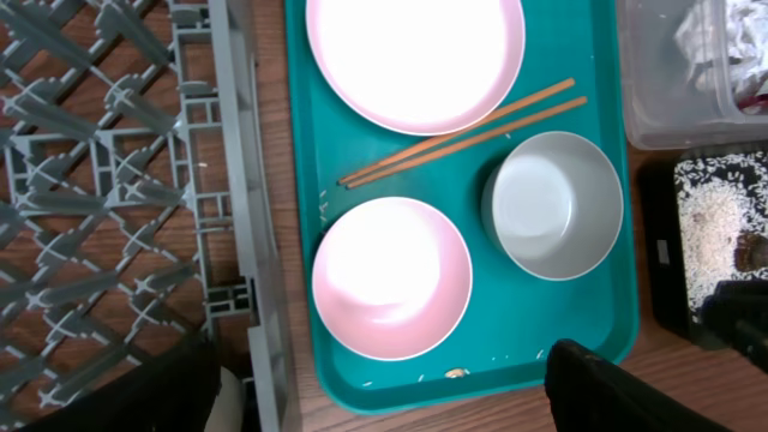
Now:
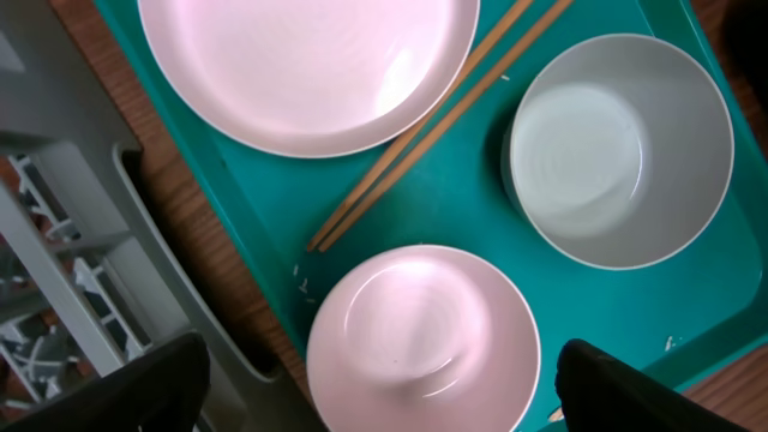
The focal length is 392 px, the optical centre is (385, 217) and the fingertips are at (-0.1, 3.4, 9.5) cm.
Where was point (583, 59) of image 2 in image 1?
[554, 143]
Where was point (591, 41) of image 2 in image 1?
[564, 131]
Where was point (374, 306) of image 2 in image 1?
[365, 241]
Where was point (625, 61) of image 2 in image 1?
[576, 155]
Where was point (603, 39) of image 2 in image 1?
[569, 134]
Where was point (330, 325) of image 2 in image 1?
[330, 241]
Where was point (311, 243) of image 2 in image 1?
[343, 178]
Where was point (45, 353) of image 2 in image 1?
[133, 160]
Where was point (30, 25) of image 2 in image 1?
out of view
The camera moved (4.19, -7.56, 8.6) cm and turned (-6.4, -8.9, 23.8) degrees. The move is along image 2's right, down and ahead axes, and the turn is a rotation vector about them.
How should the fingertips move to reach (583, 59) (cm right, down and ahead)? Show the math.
Match in image 1: (554, 143)
Lens distortion: small
Without the rotation = (554, 143) rotated by (6.4, 8.9, -23.8) degrees = (578, 6)
Parallax in y = 6 − 59 = -53 px
Pixels from centre = 6 − 217 = -211 px
Depth = (focal length × move down − pixels from centre × move ahead) / parallax = (392 × (-7.56) − (-211) × 8.6) / (-53) = (-2963.52 − (-1814.6)) / (-53) = -1148.92 / (-53) = 21.7 cm
Right of the camera = (x − centre x) × depth / focal length = (583 − 385) × 21.7 / 392 = 11.0 cm
Down from the camera = (y − centre y) × depth / focal length = (59 − 217) × 21.7 / 392 = -8.7 cm
Offset = (right, down, depth) − fingertips = (11.0, -8.7, 21.7) − (-0.1, 3.4, 9.5) = (11.1, -12.1, 12.2) cm
Would the fingertips close on that exact spot? no
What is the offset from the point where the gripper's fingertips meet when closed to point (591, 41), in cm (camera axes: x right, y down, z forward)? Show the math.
Match in image 1: (564, 131)
Lens distortion: small
Without the rotation = (564, 131) rotated by (6.4, 8.9, -23.8) degrees = (584, -12)
Parallax in y = -12 − 41 = -53 px
Pixels from centre = -12 − 217 = -229 px
Depth = (focal length × move down − pixels from centre × move ahead) / parallax = (392 × (-7.56) − (-229) × 8.6) / (-53) = (-2963.52 − (-1969.4)) / (-53) = -994.12 / (-53) = 18.8 cm
Right of the camera ≈ 10.1 cm
Down from the camera ≈ -8.5 cm
Offset = (right, down, depth) − fingertips = (10.1, -8.5, 18.8) − (-0.1, 3.4, 9.5) = (10.2, -11.9, 9.3) cm
Would the fingertips close on that exact spot? no
